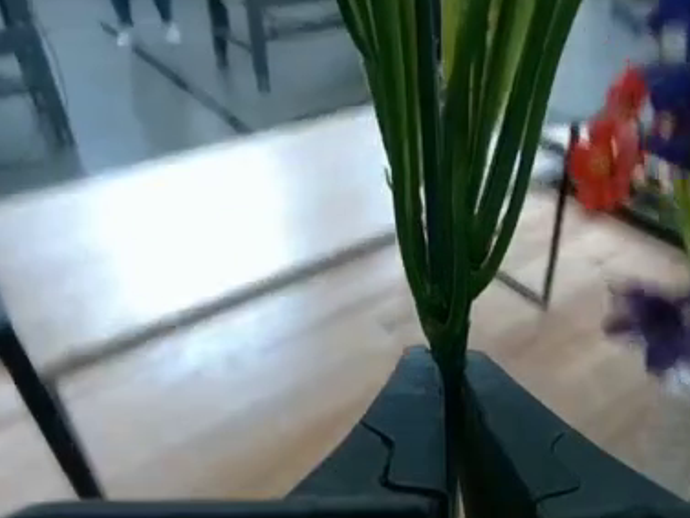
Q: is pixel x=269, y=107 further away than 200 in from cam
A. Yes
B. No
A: B
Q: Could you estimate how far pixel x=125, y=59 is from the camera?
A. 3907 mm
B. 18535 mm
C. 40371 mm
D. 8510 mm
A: A
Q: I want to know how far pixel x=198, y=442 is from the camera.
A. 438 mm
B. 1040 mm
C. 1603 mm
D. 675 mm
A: A
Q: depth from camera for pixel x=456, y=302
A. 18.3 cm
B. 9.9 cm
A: B
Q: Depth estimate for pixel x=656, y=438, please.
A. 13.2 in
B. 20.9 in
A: A
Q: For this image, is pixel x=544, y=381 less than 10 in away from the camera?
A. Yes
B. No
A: B
